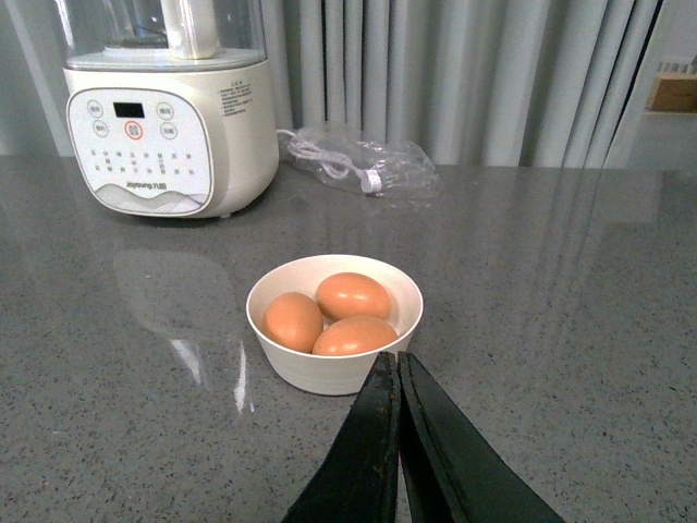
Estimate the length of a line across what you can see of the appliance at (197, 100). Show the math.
True size ≈ 21.4 cm
Edges: (66, 116), (271, 92)
Apparent size = √((271 − 66)² + (116 − 92)²) = 206 px
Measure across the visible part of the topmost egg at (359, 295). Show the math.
True size ≈ 5.4 cm
Edges: (316, 296), (388, 295)
Apparent size = √((388 − 316)² + (296 − 295)²) = 72 px
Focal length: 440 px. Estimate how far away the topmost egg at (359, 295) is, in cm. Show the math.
Distance = focal length × true size ÷ apparent size = 440 × 5.4 ÷ 72 = 33.0 cm
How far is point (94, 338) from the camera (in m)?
0.331
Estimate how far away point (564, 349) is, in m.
0.322
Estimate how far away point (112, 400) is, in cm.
27.8
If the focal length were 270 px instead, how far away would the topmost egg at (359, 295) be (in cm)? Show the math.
Distance = focal length × true size ÷ apparent size = 270 × 5.4 ÷ 72 = 20.2 cm
